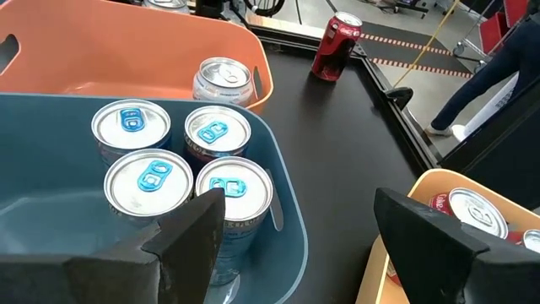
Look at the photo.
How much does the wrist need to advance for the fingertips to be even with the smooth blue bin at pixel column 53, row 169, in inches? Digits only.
5.7
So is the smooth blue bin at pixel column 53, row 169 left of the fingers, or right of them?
left
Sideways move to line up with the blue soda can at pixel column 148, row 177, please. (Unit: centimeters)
8.9 to the left
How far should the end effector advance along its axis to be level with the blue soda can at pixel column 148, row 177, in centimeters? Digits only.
5.9
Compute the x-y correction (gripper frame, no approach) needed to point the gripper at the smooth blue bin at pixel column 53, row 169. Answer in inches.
8.9 to the left, 2.0 down
